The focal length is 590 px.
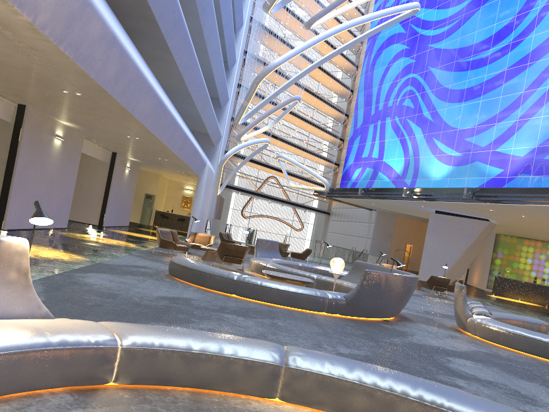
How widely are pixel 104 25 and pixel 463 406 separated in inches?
313

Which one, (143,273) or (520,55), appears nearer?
(143,273)

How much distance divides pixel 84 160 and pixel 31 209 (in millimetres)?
9538

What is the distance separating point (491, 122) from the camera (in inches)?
1099

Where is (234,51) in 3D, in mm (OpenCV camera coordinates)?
(-2530, -9639, 36734)

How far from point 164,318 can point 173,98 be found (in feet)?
74.0

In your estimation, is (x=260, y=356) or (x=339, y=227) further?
(x=339, y=227)

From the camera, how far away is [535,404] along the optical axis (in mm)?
6794

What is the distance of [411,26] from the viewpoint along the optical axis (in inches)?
1446

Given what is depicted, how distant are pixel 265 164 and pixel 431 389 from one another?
45.0m

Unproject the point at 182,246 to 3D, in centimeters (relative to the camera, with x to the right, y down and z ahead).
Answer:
(-274, 121, 1732)

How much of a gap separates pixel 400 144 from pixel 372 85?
21.9ft

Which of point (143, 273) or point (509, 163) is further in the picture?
point (509, 163)

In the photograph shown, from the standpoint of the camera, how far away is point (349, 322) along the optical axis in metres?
10.6

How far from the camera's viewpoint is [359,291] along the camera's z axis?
36.1ft

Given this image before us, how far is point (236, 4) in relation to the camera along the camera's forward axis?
114 feet

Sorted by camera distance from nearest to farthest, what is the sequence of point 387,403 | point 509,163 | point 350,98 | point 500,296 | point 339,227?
point 387,403 → point 509,163 → point 500,296 → point 339,227 → point 350,98

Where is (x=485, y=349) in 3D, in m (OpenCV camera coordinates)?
(3.76, 2.56, 10.52)

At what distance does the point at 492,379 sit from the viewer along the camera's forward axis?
25.6 feet

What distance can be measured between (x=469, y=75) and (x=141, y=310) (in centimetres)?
2654

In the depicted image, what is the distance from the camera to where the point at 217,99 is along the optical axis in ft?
129

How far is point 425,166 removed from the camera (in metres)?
32.3

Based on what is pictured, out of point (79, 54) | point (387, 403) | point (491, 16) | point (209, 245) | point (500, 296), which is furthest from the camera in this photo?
point (500, 296)
